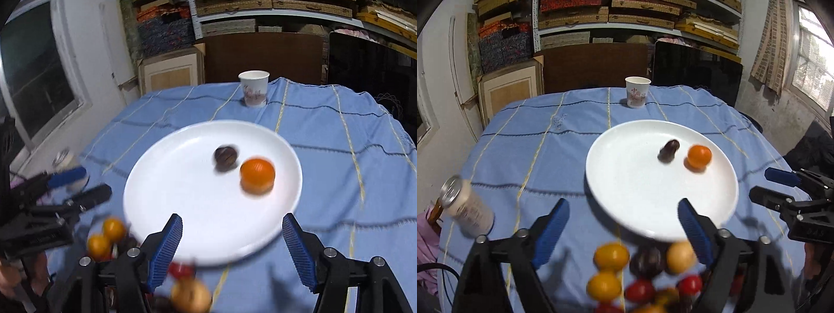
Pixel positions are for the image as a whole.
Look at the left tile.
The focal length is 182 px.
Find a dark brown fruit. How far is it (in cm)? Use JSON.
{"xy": [225, 158], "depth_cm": 26.8}
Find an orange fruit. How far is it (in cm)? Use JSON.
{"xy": [258, 175], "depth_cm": 22.2}
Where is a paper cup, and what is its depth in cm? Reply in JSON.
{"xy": [253, 88], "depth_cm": 39.3}
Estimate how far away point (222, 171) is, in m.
0.281
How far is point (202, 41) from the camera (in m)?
1.067
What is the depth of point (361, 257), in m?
0.161
